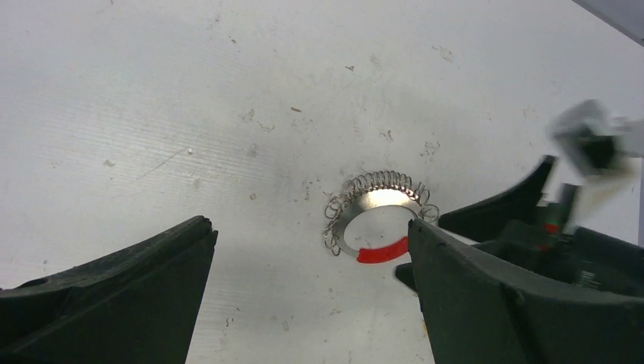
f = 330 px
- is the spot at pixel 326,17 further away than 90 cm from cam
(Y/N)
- N
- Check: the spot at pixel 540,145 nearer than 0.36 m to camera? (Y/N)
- N
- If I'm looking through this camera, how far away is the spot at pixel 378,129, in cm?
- 41.5 cm
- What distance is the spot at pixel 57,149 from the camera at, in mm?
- 288 mm
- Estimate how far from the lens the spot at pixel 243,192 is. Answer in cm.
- 34.7 cm
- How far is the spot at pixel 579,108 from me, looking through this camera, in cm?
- 19.4 cm
